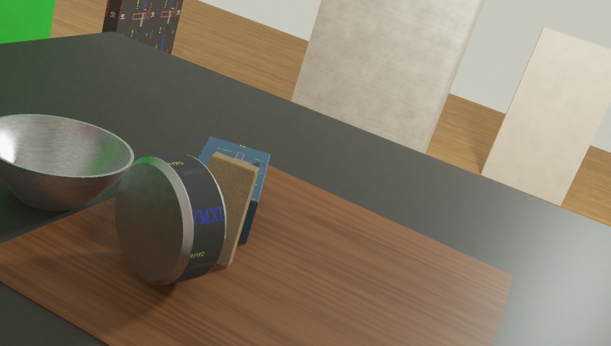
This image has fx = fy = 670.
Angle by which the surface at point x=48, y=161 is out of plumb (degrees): 41°
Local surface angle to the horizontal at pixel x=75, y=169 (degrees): 49°
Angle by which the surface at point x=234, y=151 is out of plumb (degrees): 90°
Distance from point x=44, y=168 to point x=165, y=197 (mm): 170mm
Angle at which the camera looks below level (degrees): 21°
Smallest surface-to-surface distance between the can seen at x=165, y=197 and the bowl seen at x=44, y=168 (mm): 20mm
